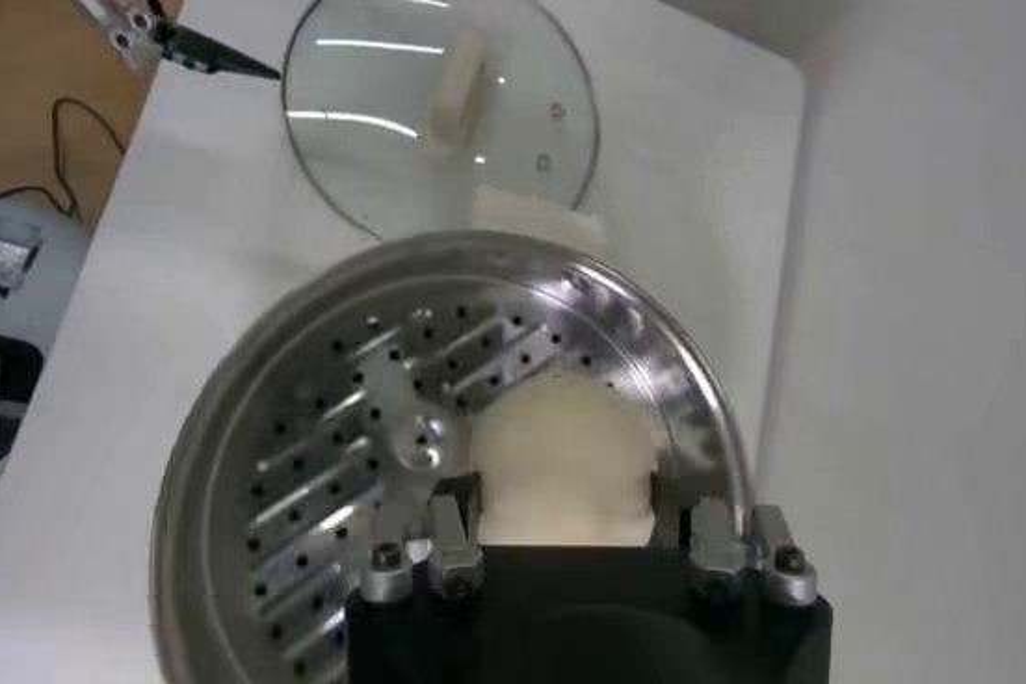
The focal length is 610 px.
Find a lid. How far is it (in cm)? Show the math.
Location: (380, 52)
Opposite edges: (287, 119), (595, 119)
Apparent span = 595 - 287 = 308 px
True span ≈ 27.5 cm
Depth = focal length * true span / apparent span = 610 * 27.5 / 308 = 54.5 cm
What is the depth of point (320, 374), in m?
0.348
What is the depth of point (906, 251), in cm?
49.7
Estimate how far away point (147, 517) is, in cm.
43.9
